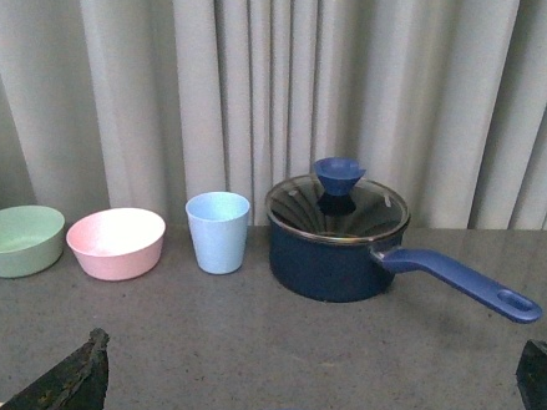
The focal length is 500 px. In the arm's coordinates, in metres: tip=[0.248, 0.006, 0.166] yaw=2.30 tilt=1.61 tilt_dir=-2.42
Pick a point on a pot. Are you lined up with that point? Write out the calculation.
Pot: at (337, 238)
Going straight down, the gripper lands: below the image
Offset right in the image ~ 0.060 m
Offset up in the image ~ 0.384 m
Image right, in the arm's axes = (cos(yaw), sin(yaw)) = (cos(2.30), sin(2.30)) = (-0.666, 0.746)
Image up, in the arm's axes = (-sin(yaw), cos(yaw)) = (-0.746, -0.666)
Move = offset right * image right + offset up * image up = 0.060 * (-0.666, 0.746) + 0.384 * (-0.746, -0.666) = (-0.326, -0.211) m
Target = tip + move = (0.248, 0.006) + (-0.326, -0.211) = (-0.078, -0.205) m
Distance to move = sqrt((-0.326)**2 + (-0.211)**2) = 0.388 m
Lined up (within 0.02 m)? 0.388 >= 0.02, so no
